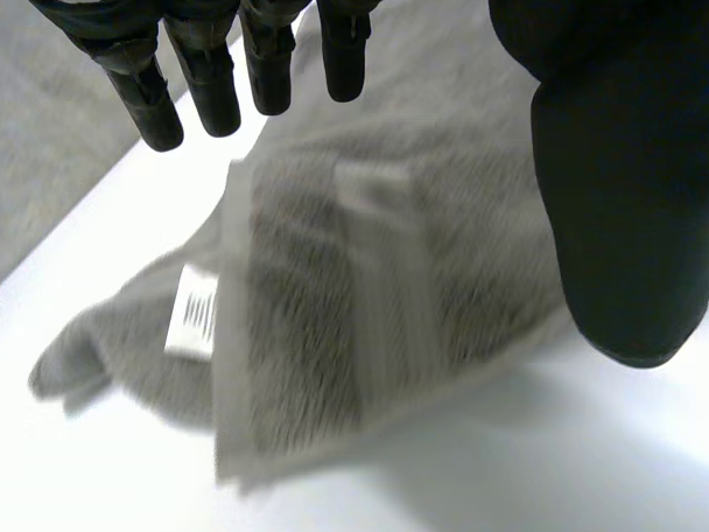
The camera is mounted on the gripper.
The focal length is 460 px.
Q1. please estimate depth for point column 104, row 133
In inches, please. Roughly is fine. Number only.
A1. 25

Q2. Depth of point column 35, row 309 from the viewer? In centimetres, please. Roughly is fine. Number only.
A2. 47

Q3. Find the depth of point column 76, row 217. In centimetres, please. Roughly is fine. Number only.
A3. 58

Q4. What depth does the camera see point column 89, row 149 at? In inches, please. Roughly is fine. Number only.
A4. 25

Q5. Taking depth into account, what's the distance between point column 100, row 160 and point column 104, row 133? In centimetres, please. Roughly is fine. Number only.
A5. 4

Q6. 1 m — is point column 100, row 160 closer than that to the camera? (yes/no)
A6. yes

